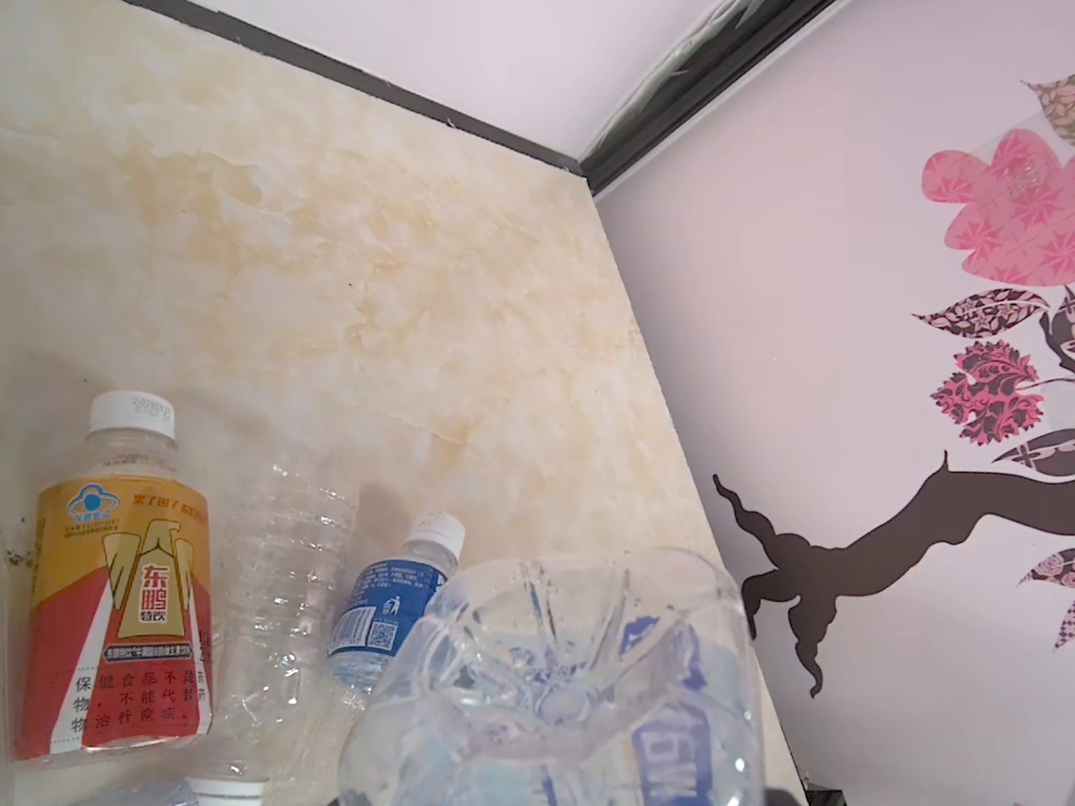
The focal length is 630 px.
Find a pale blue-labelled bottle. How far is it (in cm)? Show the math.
Location: (394, 589)
Endpoints: (335, 675), (448, 514)
Span in the image = sqrt((448 - 335)^2 + (675 - 514)^2) = 197 px
Actual span ≈ 9.9 cm
Depth = focal length * actual span / span in the image = 630 * 9.9 / 197 = 31.7 cm
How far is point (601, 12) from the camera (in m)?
0.59
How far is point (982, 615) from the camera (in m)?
0.60
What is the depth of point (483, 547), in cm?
43.4
